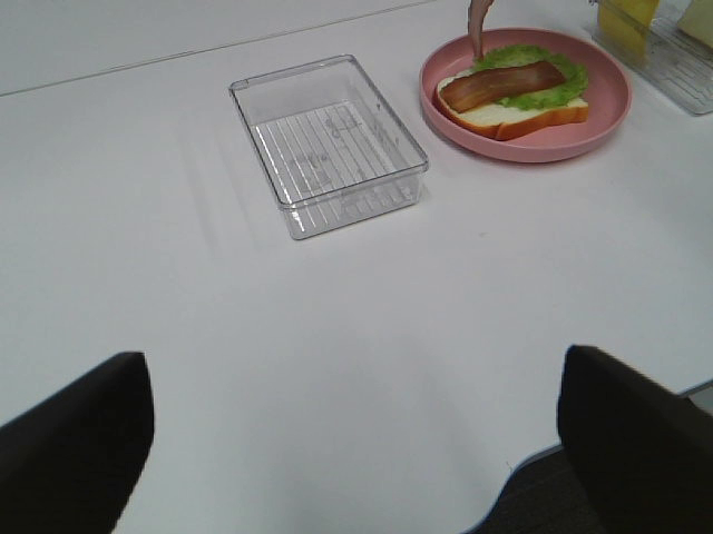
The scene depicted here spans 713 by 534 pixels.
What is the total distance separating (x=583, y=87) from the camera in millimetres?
557

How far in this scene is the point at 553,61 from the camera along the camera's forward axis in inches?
23.21

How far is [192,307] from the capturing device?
1.426ft

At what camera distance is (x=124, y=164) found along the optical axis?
1.804 feet

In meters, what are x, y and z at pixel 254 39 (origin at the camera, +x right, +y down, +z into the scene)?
(-0.126, -0.257, 0.697)

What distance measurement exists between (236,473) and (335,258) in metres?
0.184

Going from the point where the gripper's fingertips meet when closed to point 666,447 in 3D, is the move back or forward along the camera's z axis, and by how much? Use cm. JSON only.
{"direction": "back", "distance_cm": 3.6}

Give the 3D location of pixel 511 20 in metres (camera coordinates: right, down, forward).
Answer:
(0.200, -0.283, 0.705)

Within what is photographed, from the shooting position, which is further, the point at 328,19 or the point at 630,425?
the point at 328,19

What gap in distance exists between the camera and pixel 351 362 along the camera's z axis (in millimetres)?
398

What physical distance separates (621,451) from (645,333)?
1.150ft

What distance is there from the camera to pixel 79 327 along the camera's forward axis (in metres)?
0.426

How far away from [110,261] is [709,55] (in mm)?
675

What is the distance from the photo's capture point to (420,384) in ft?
1.263

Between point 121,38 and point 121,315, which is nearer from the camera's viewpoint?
point 121,315

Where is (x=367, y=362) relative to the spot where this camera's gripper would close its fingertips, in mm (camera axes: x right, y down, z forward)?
(9, 55, 277)

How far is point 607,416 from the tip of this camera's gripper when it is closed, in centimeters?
5.0

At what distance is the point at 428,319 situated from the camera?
16.49 inches

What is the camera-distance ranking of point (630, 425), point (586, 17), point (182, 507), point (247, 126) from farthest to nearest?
point (586, 17), point (247, 126), point (182, 507), point (630, 425)

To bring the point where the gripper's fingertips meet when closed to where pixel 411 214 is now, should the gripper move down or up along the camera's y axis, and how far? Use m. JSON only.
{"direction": "up", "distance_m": 0.057}

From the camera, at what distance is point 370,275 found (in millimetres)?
450

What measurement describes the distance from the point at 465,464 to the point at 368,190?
22.6cm

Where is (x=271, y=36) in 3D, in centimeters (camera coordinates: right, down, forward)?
(-10.6, -26.3, 70.2)

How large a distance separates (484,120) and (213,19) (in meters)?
0.410

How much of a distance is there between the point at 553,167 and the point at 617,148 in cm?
7.1

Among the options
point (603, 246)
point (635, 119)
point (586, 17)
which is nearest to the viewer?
point (603, 246)

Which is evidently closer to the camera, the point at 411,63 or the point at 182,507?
the point at 182,507
